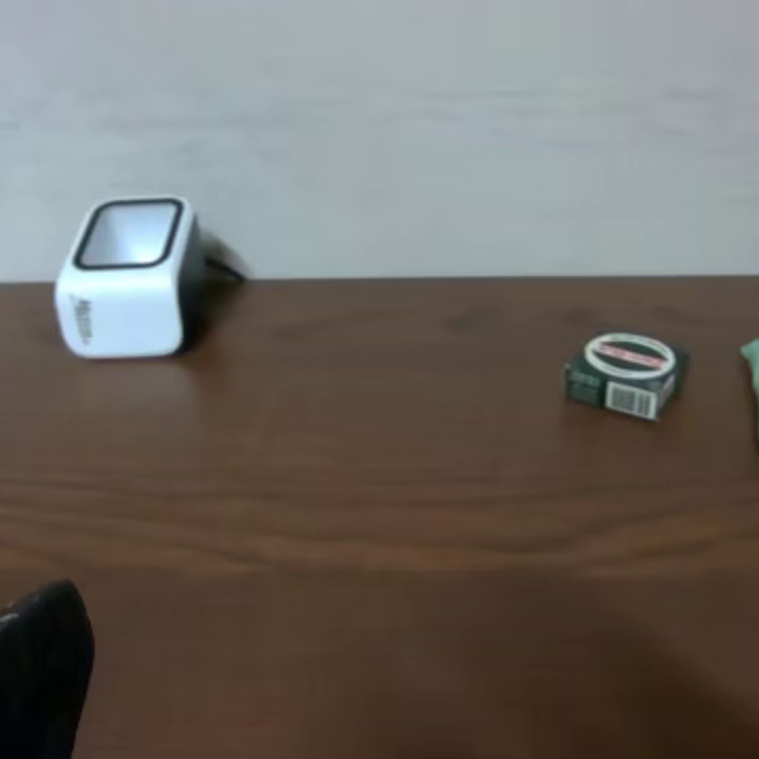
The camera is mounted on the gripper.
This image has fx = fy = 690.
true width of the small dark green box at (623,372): 6.6 centimetres.
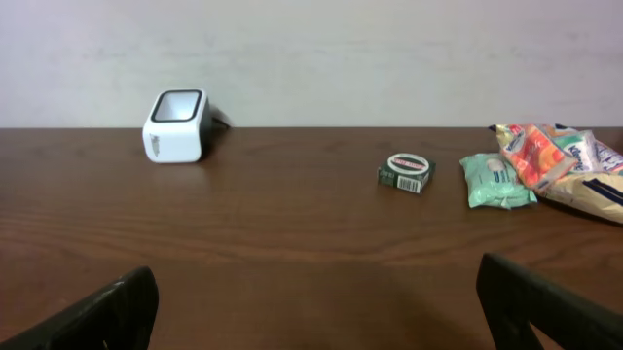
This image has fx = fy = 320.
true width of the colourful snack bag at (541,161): 7.1 centimetres.
